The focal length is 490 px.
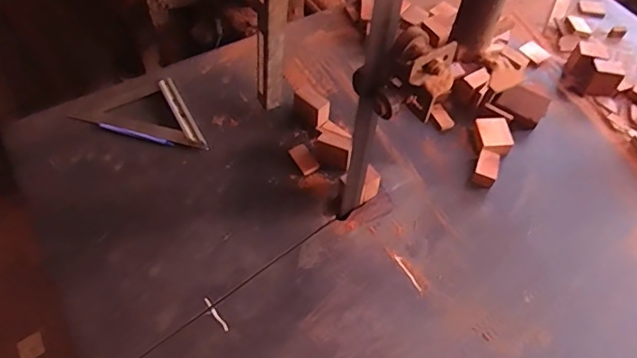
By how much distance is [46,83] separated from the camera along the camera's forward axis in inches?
57.90

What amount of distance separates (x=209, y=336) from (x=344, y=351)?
18.8 centimetres

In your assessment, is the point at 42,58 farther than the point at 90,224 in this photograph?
Yes

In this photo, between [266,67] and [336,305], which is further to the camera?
[336,305]

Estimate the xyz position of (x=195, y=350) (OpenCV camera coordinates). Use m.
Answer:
(-0.167, 0.233, 0.675)

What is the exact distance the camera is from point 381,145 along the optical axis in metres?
0.867

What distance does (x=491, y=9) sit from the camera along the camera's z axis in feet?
1.793

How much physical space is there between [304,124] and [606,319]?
58.0 centimetres

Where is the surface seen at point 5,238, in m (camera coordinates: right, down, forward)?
(-0.957, 0.182, 1.528)

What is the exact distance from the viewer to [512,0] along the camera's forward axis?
3.662 ft

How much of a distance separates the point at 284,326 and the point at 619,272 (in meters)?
0.528

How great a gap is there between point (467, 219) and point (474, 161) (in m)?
0.109

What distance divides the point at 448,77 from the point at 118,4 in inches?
46.17

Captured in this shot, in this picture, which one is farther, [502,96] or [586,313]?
[502,96]

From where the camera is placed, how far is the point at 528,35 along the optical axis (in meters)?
1.059

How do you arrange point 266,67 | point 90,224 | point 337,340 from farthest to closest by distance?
point 90,224 → point 337,340 → point 266,67

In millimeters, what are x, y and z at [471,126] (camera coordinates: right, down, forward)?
(283, -98, 910)

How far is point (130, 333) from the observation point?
678mm

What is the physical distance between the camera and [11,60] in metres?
1.400

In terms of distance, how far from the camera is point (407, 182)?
2.773 feet

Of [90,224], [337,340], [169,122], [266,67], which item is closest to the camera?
[266,67]

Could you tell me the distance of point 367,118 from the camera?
614 millimetres

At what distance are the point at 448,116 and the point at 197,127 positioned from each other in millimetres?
459
